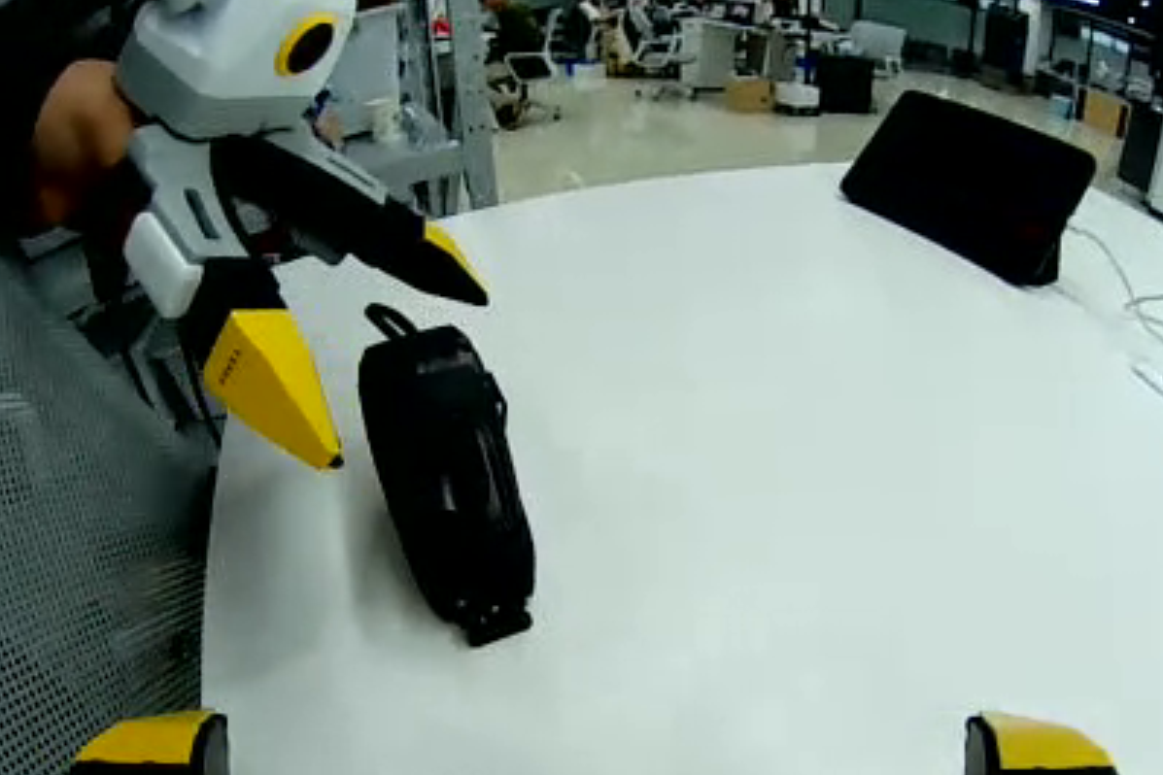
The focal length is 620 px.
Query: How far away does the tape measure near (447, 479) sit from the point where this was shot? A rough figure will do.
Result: 191 mm.
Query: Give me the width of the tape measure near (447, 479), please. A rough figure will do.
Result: 44 mm.
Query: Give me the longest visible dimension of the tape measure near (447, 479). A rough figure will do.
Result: 111 mm.
